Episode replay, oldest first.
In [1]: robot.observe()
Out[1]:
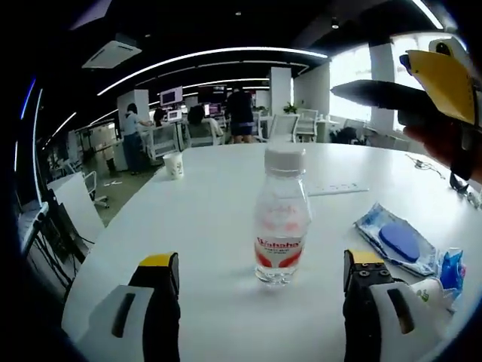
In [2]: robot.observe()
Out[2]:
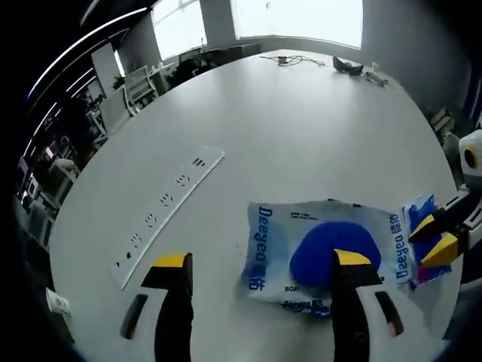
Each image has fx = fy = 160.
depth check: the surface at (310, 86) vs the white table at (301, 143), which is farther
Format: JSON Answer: {"answer": "surface at (310, 86)"}
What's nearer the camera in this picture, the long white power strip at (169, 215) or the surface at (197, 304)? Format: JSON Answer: {"answer": "surface at (197, 304)"}
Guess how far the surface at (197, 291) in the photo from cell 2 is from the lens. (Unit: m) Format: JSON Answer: {"answer_m": 0.146}
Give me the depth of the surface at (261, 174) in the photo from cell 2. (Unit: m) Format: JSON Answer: {"answer_m": 0.235}
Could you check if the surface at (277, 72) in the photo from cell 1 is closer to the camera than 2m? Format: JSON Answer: {"answer": false}
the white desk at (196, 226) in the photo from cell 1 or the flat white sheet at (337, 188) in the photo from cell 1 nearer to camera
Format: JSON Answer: {"answer": "white desk"}
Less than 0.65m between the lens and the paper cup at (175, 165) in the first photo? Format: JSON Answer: {"answer": true}
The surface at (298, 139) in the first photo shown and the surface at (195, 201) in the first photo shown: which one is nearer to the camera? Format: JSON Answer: {"answer": "surface at (195, 201) in the first photo shown"}
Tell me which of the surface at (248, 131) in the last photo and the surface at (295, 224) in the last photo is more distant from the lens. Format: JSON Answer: {"answer": "surface at (248, 131) in the last photo"}
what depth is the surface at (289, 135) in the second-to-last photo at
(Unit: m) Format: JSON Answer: {"answer_m": 2.123}
